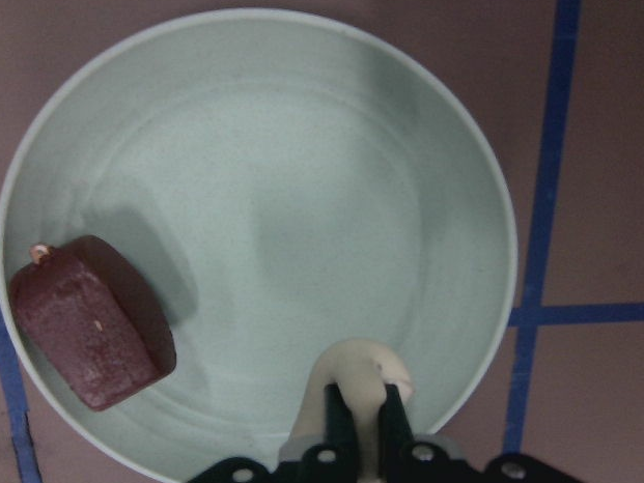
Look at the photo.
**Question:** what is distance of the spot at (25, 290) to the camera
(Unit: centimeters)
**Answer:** 16.4

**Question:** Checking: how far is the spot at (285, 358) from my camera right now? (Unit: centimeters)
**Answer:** 22.0

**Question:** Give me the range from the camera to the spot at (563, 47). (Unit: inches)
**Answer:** 7.5

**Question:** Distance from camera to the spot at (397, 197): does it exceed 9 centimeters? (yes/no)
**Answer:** yes

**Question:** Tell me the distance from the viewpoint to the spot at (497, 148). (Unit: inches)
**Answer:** 7.9

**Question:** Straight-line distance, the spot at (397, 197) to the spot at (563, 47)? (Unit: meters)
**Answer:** 0.089

